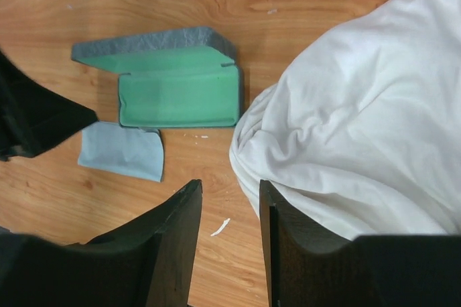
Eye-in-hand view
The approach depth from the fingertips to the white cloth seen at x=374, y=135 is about 9.0cm.
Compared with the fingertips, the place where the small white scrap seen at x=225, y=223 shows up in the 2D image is lower.
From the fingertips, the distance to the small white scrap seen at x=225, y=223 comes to 19.5cm.
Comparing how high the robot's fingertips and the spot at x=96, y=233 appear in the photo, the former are higher.
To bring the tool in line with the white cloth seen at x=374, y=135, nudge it right.
